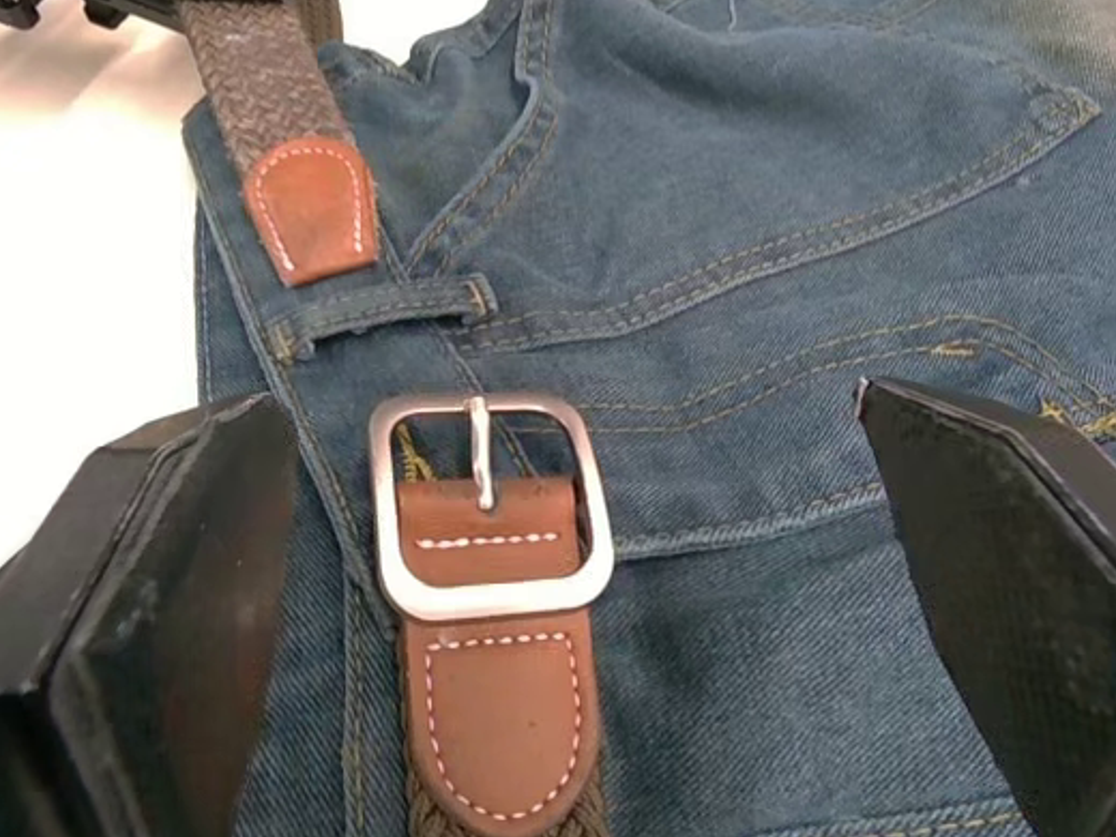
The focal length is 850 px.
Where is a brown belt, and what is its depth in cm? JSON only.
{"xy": [503, 707], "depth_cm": 12.2}
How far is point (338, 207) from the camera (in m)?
0.201
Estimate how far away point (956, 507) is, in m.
0.082
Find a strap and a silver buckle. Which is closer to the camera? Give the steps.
Strap: at (305, 177), depth ≈ 20.4 cm
Silver buckle: at (426, 601), depth ≈ 12.8 cm
Depths: 12.8 < 20.4
Closer: silver buckle
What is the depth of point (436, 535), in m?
0.136
